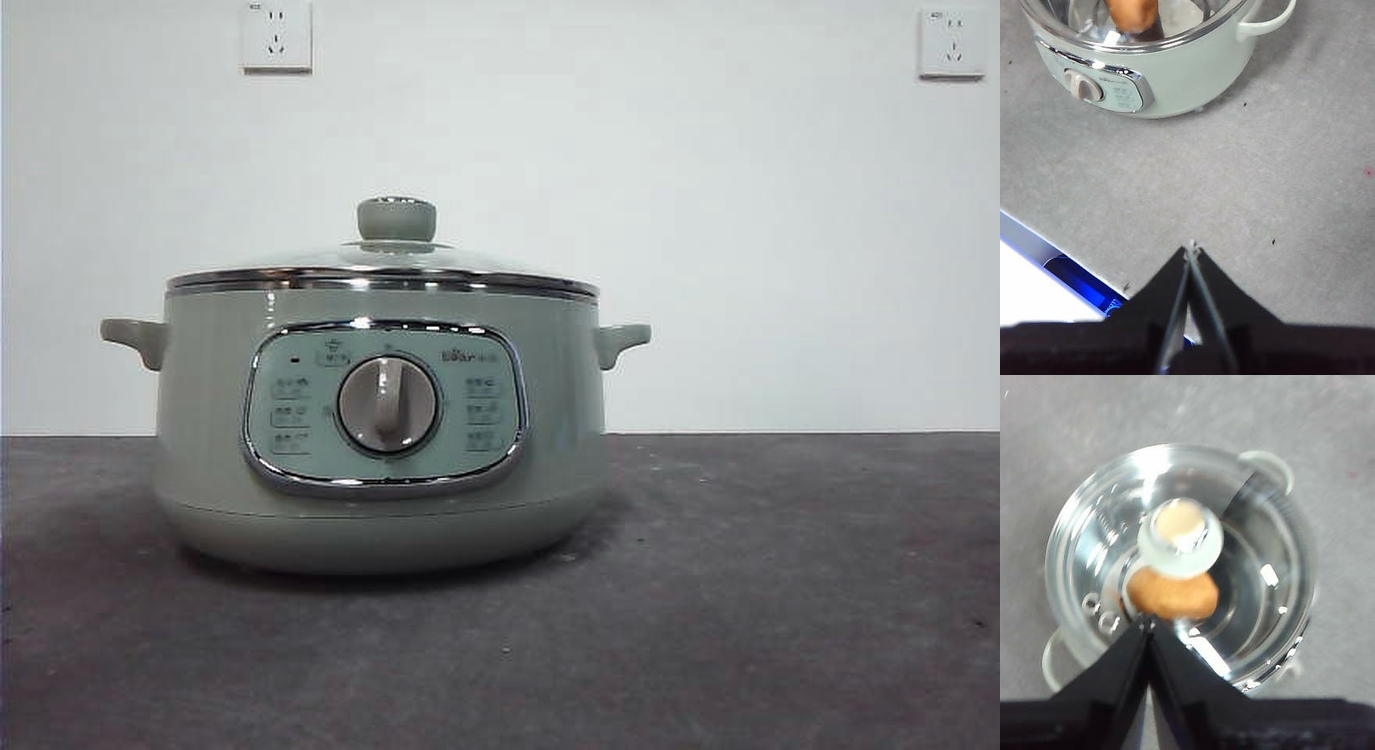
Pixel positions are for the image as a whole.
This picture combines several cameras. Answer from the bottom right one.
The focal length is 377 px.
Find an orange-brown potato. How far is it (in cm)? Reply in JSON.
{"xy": [1172, 594], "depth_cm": 34.7}
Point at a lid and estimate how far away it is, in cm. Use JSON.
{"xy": [1257, 575], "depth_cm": 42.4}
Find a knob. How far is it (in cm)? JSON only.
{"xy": [1180, 537], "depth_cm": 29.3}
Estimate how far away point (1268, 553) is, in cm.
39.8
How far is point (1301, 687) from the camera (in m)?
0.422
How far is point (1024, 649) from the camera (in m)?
0.463
